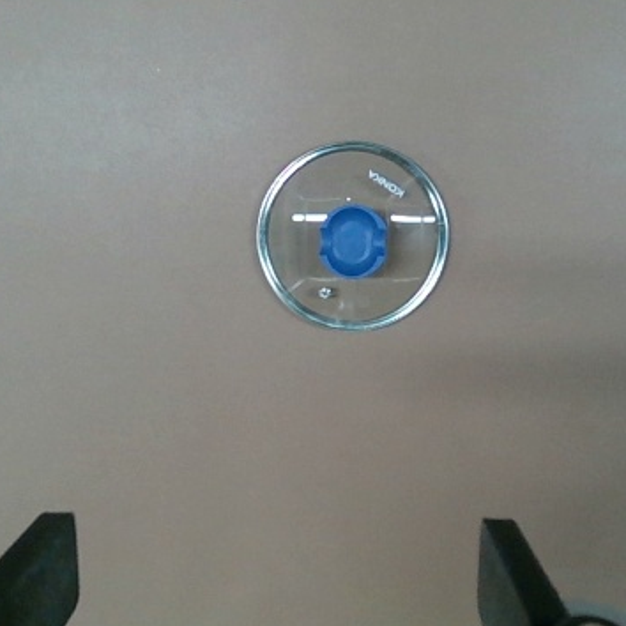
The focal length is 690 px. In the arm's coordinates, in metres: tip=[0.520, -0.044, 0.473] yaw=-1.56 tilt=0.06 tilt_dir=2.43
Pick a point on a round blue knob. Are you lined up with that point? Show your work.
Round blue knob: pixel (354, 230)
Spot straight below the gripper: (332, 297)
Offset right in the picture ≈ 0.021 m
Offset up in the picture ≈ 0.064 m
Picture right, in the arm's axes = (cos(yaw), sin(yaw)) = (cos(-1.56), sin(-1.56)) = (0.011, -1.000)
Picture up, in the arm's axes = (-sin(yaw), cos(yaw)) = (1.000, 0.011)
Move = offset right * picture right + offset up * picture up = 0.021 * (0.011, -1.000) + 0.064 * (1.000, 0.011) = (0.064, -0.020) m
Goal = tip + move = (0.520, -0.044) + (0.064, -0.020) = (0.584, -0.064) m
Distance to move = sqrt(0.064^2 + (-0.020)^2) = 0.067 m
Lined up (within 0.02 m)? 0.067 >= 0.02, so no
